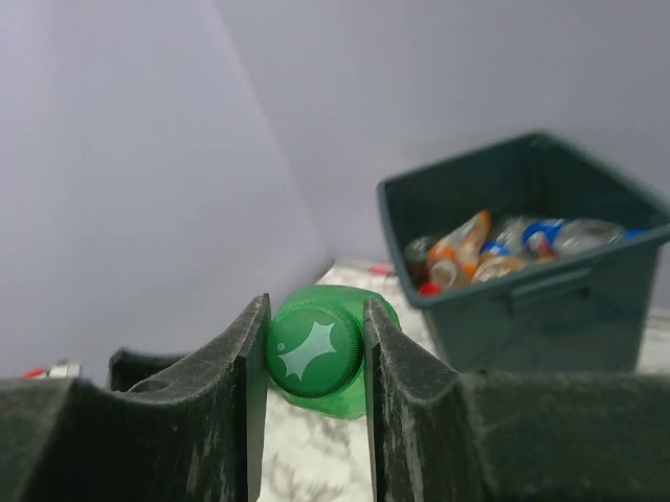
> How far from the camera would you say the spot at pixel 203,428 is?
6.7 cm
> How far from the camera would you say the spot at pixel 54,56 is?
66.0 cm
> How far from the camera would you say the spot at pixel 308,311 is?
12.3 cm
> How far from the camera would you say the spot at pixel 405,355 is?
9.1 cm
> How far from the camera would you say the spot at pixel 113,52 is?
72.4 cm
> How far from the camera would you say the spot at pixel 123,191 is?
75.8 cm
